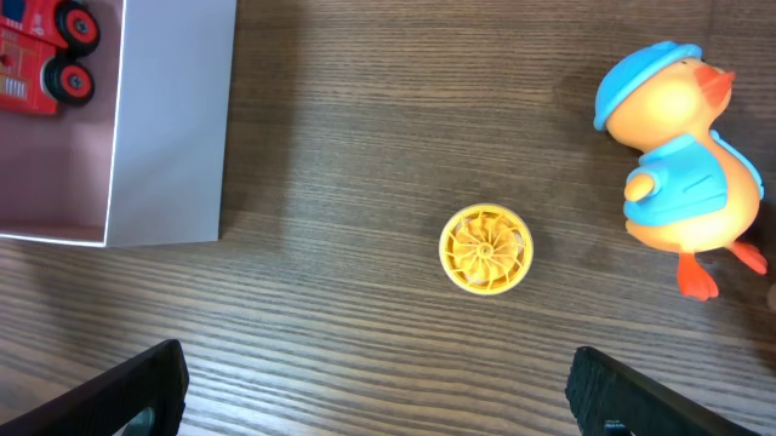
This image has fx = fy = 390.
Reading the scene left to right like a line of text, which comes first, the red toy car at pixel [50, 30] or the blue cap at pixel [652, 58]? the red toy car
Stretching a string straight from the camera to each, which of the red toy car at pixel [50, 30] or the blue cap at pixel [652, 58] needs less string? the blue cap
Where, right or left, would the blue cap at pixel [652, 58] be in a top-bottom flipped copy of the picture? right
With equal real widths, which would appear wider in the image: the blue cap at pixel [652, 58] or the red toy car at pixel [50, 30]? the blue cap
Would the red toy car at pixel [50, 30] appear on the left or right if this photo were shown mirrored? right
